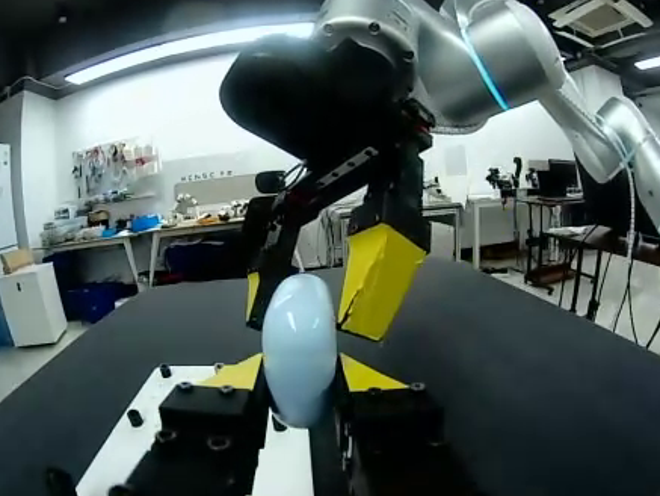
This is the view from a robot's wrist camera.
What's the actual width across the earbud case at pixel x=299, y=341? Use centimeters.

2.4

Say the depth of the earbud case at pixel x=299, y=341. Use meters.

0.096

